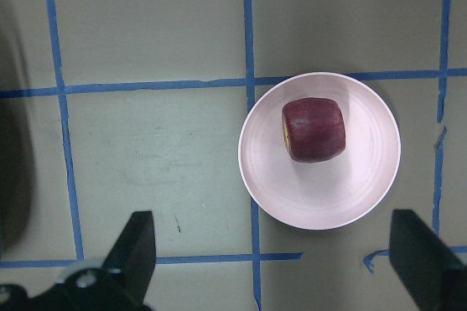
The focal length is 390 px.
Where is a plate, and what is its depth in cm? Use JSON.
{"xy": [319, 194], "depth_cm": 49.9}
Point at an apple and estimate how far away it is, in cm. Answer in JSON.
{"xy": [314, 129], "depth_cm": 40.4}
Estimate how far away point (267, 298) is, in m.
0.54
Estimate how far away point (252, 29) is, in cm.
46.3
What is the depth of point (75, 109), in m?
0.49
